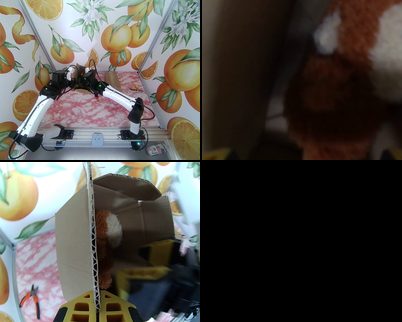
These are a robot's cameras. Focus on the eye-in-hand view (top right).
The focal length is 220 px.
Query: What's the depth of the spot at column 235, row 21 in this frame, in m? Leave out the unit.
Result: 0.111
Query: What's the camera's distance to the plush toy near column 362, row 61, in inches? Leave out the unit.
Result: 5.9
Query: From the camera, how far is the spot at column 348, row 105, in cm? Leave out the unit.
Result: 15.2
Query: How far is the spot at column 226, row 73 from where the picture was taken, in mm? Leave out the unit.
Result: 122
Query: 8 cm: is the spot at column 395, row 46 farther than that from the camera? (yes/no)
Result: yes
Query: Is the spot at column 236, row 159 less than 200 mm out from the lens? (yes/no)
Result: yes
